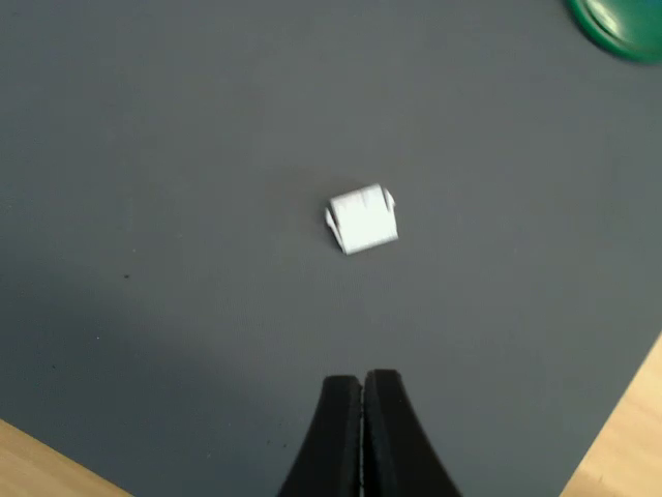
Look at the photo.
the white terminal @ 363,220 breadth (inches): 1.1
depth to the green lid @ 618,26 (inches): 11.8
